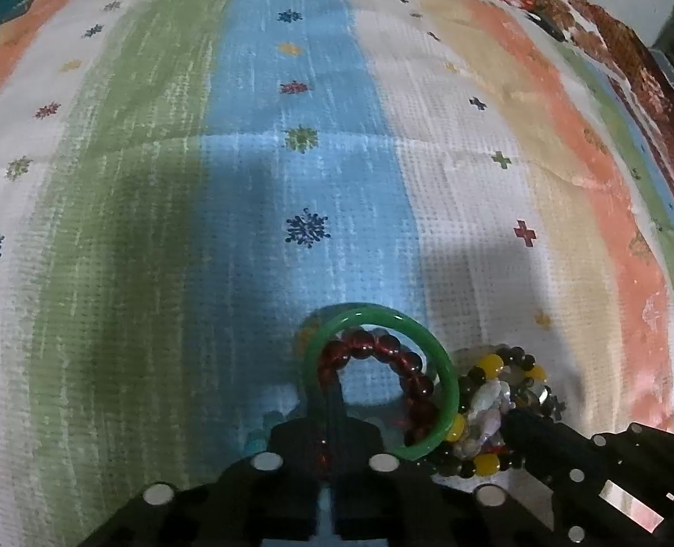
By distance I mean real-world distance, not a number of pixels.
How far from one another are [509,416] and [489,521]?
9.5 cm

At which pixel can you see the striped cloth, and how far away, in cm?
(306,110), 20.7 cm

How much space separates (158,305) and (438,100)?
0.24 m

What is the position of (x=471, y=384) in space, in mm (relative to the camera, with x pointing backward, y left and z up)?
(-157, -68, -54)

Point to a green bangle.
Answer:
[436,357]

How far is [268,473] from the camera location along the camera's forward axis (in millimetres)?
78

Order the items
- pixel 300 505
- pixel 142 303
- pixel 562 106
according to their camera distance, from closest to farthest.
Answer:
pixel 300 505 < pixel 142 303 < pixel 562 106

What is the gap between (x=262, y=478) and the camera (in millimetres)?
75

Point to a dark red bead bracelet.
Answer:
(373, 344)

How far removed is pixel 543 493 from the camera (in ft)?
0.49

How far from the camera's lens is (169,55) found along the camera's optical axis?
0.21 meters

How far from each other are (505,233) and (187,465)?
221mm

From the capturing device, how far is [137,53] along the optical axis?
0.663 ft

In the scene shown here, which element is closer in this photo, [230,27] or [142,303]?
[142,303]

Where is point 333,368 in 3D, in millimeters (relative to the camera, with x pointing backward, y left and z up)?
(-151, 1, -43)

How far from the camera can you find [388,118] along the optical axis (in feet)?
0.72

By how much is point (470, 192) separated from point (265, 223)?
0.13 meters

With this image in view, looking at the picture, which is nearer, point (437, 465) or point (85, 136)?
point (437, 465)

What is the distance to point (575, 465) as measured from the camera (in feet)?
0.33

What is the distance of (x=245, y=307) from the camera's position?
0.508 feet
